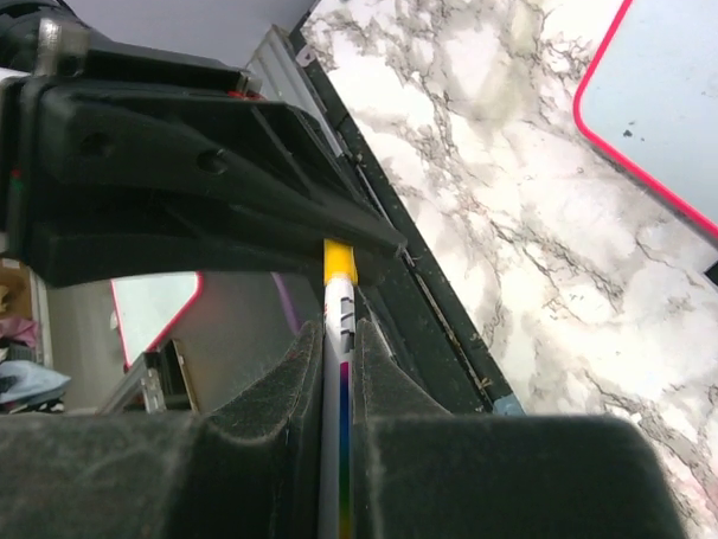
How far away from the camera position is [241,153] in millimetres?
176

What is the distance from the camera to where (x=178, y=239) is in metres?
0.160

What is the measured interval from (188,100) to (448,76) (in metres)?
0.380

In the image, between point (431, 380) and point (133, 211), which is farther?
point (431, 380)

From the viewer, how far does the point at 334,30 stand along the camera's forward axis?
60.4cm

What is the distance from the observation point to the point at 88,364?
2032mm

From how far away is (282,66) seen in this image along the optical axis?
674 millimetres

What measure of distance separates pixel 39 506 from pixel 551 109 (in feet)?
1.437

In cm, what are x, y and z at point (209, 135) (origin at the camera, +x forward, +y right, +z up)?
(16.5, -5.3, 4.8)

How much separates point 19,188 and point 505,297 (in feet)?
1.175

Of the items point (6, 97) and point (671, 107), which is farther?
point (671, 107)

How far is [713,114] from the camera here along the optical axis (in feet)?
0.896

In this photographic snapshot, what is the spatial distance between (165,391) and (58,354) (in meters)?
1.605

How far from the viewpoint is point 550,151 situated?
15.46 inches

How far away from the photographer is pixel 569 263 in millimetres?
373

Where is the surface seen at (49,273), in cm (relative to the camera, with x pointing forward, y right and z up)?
(14.0, -9.4, -0.1)

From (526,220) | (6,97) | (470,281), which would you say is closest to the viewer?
(6,97)

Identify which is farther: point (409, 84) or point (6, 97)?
point (409, 84)

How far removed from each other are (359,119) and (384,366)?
1.619ft

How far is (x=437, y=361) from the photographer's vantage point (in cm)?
44.7

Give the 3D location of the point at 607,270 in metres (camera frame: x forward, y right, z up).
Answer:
(0.353, 0.190, -0.001)

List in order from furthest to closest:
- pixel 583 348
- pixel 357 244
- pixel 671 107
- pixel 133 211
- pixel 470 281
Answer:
pixel 470 281
pixel 583 348
pixel 671 107
pixel 357 244
pixel 133 211

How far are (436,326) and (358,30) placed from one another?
14.96 inches
